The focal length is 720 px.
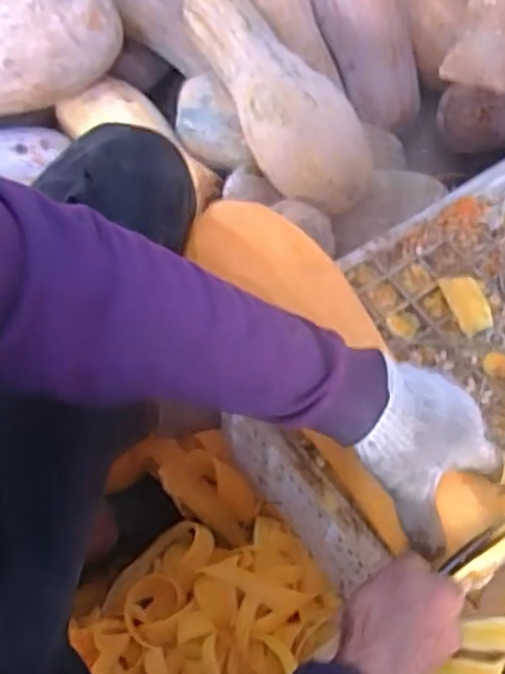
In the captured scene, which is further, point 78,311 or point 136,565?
point 136,565

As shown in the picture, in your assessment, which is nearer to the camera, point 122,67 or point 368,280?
point 368,280

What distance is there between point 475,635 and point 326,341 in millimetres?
361

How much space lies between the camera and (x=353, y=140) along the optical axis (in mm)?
949

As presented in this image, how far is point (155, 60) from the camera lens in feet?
4.103

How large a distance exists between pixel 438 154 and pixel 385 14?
23.0 cm

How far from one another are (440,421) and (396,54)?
0.870 meters

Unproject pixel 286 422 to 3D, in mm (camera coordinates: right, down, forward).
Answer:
(25, 63, 520)

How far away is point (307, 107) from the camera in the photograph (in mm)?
961

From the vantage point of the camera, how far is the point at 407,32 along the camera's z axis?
1.223 metres

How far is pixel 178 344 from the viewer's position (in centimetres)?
44.2

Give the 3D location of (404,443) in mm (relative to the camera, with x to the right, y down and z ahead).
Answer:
(113, 79, 523)

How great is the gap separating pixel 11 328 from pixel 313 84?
716mm

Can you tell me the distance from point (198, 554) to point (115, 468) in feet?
0.519

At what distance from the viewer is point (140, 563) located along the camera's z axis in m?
0.832

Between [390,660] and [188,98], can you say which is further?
[188,98]

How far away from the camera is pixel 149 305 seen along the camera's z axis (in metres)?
0.420

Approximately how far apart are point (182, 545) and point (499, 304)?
1.477ft

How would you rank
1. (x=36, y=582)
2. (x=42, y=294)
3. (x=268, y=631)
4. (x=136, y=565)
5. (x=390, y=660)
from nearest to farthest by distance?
(x=42, y=294)
(x=390, y=660)
(x=36, y=582)
(x=268, y=631)
(x=136, y=565)

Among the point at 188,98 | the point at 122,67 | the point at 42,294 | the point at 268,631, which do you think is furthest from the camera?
the point at 122,67

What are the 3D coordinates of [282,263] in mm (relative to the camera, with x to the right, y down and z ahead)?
(26, -60, 625)

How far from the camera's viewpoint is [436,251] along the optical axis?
802 millimetres

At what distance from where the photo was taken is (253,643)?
2.344 ft
